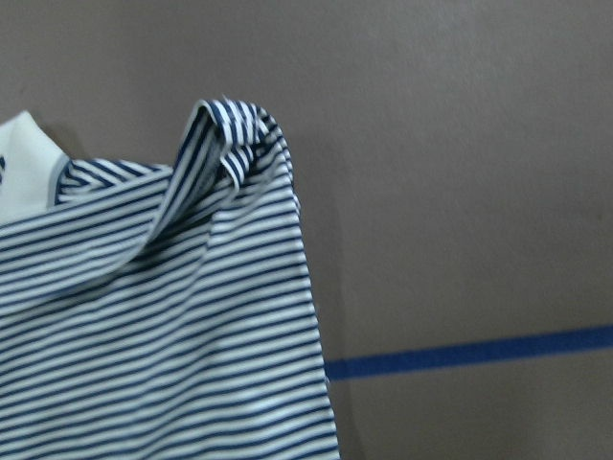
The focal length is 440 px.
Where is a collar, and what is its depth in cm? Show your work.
Pixel: (34, 162)
Endpoints: (34, 122), (34, 214)
Size in pixels = 214 - 122 = 92 px
Actual size ≈ 5.3 cm
Depth = focal length × actual size / size in pixels = 440 × 5.3 / 92 = 25.3 cm
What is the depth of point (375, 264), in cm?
21.3
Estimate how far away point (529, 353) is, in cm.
19.6
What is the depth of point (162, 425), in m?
0.21
